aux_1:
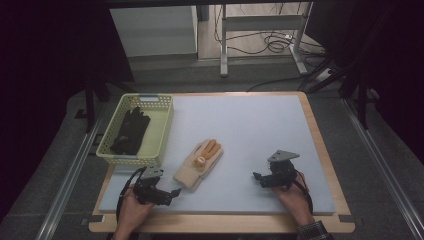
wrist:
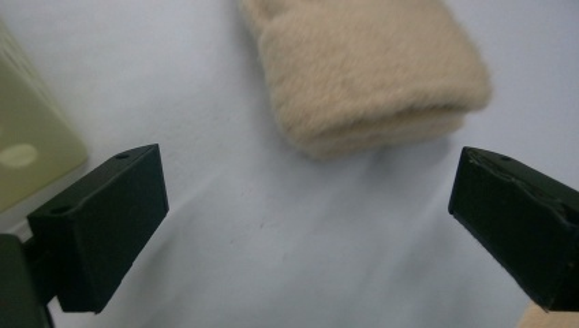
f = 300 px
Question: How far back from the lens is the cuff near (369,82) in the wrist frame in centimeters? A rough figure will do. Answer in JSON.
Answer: {"estimate_cm": 9}

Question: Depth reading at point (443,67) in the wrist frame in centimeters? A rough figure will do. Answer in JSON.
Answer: {"estimate_cm": 9}

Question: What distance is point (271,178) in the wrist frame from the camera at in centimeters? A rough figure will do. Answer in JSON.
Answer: {"estimate_cm": 12}

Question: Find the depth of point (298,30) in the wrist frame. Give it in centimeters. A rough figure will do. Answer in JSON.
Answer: {"estimate_cm": 10}

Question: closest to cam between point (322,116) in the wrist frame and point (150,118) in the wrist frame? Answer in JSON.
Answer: {"estimate": "point (322,116) in the wrist frame"}

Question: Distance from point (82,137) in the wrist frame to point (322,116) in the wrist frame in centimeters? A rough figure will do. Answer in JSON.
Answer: {"estimate_cm": 10}

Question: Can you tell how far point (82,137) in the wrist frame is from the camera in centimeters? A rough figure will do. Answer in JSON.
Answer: {"estimate_cm": 12}

